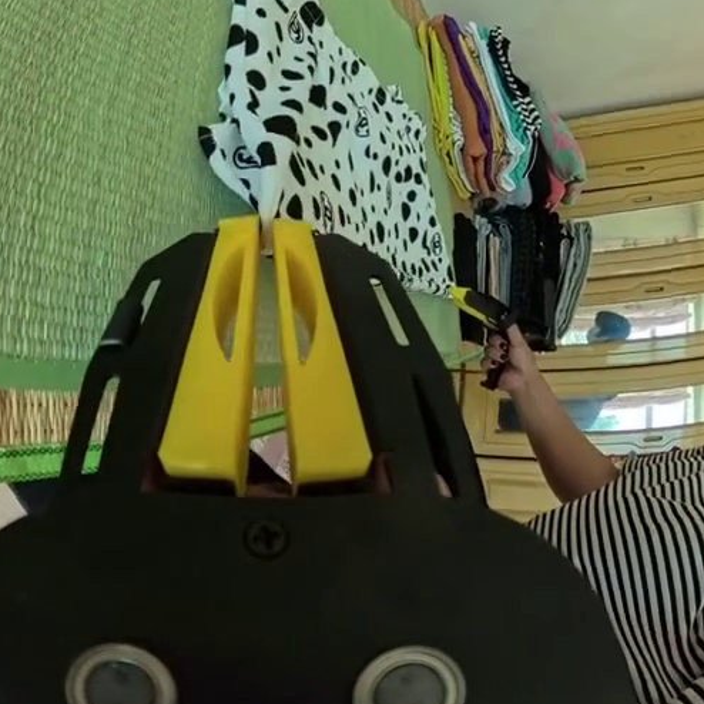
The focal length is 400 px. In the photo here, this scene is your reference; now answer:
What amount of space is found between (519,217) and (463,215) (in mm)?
297

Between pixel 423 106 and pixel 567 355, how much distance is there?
1230 mm

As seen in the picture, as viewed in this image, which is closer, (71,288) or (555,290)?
(71,288)

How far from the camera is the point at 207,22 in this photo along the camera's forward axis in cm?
20.3

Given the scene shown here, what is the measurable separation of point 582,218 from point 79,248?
70.74 inches

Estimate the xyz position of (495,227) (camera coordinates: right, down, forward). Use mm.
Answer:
(486, -383, 1269)

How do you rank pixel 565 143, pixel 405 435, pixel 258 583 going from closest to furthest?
pixel 258 583, pixel 405 435, pixel 565 143

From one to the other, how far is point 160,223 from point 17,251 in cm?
8.1

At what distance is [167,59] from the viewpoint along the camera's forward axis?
17.9 cm

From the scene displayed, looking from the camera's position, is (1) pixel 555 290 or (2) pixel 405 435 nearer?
(2) pixel 405 435

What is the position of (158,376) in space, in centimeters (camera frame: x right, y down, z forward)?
(-3.7, 0.6, 7.4)

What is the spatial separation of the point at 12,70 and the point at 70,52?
0.04 metres

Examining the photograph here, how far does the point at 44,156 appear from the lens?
5.02 inches

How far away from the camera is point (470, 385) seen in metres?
1.75

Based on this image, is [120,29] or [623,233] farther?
[623,233]

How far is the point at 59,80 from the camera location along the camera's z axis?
12.4 centimetres

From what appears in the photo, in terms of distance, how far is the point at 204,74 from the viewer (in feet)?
0.68

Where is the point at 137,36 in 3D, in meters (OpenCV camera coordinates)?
(-0.117, -0.174, 0.156)

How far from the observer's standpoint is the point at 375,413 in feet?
0.26

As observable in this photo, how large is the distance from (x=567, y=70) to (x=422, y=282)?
1.28 metres

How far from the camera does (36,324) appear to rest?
13.6 centimetres

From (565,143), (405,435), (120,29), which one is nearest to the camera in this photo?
(405,435)

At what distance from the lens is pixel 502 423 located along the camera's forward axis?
1678 mm
